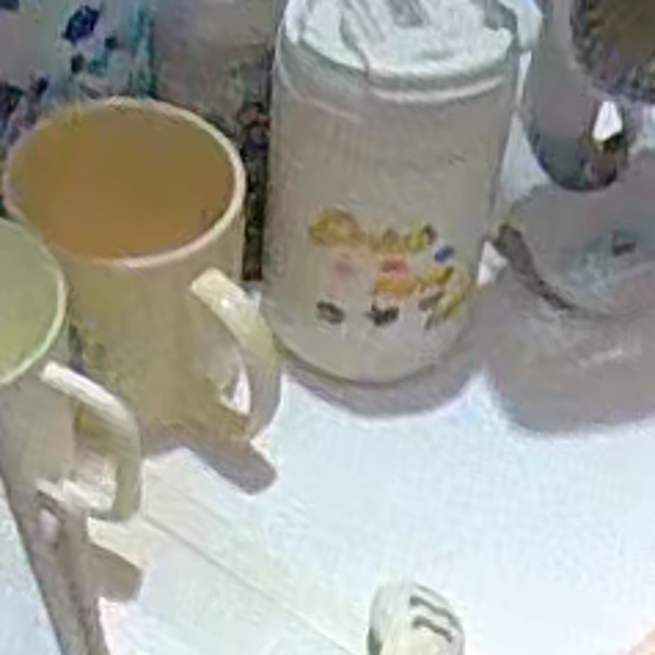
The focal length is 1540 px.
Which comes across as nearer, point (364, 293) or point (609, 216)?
point (364, 293)

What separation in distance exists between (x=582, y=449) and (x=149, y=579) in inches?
7.13

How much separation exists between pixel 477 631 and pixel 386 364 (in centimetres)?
12.2

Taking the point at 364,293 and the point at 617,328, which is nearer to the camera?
the point at 364,293

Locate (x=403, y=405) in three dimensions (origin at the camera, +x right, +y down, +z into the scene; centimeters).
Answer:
(3.0, 3.1, 61.5)

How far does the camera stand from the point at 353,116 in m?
0.524

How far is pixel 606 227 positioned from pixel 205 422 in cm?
19.3

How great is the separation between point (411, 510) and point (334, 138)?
0.490ft

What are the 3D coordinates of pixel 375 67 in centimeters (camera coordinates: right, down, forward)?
(1.6, -8.7, 51.5)

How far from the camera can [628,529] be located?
60.1cm

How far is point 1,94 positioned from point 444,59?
0.172 metres

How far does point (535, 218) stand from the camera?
0.638 metres

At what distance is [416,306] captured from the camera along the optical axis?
598 mm

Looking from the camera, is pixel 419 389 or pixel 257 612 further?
pixel 419 389

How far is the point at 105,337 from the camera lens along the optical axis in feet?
1.862

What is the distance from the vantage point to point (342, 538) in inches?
22.95

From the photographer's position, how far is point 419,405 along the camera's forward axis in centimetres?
61.6

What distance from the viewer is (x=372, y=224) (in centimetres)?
55.9

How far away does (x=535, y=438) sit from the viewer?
616mm

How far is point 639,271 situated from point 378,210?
0.149m

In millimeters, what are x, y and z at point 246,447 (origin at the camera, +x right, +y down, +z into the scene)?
(-31, 46, 592)
